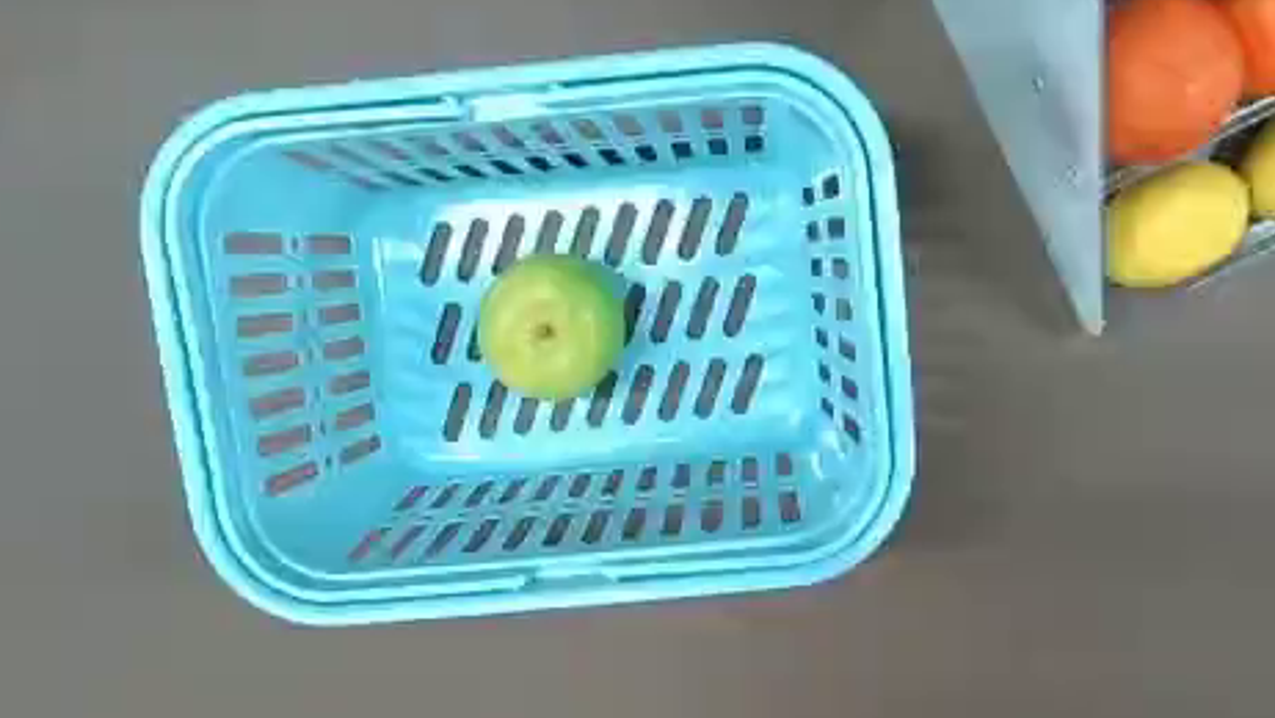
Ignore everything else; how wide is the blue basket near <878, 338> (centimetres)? about 32.0cm
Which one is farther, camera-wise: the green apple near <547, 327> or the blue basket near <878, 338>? the green apple
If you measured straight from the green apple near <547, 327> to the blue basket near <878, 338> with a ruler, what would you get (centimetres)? about 19.8cm
